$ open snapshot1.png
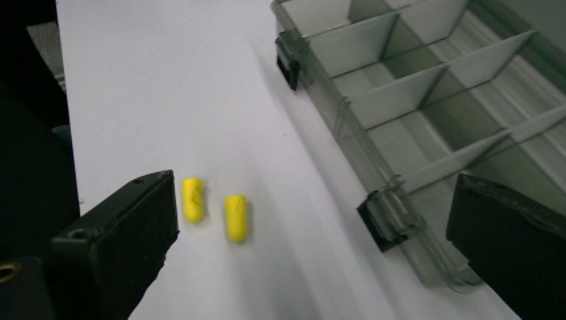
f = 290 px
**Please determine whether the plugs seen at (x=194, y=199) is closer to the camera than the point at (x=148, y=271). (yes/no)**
No

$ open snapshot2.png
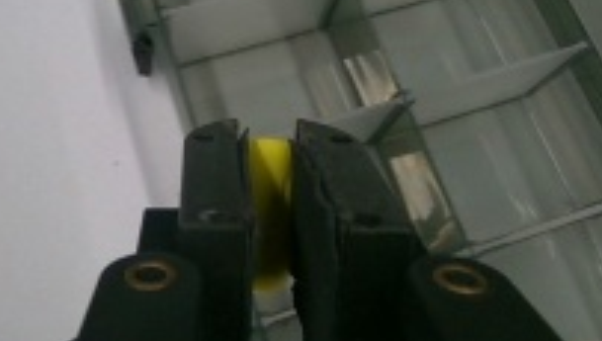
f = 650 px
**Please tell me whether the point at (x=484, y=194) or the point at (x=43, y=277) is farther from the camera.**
The point at (x=484, y=194), by depth.

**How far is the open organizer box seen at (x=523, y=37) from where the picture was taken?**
Somewhere near 25.8 cm.

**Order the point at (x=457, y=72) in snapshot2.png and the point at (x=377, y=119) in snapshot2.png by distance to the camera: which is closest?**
That's the point at (x=377, y=119) in snapshot2.png.

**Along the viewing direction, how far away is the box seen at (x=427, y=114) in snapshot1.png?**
I'd estimate 18.6 cm.

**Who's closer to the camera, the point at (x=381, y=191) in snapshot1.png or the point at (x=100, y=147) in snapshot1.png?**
The point at (x=381, y=191) in snapshot1.png is closer to the camera.

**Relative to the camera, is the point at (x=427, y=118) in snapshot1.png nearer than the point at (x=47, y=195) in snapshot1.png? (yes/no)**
Yes

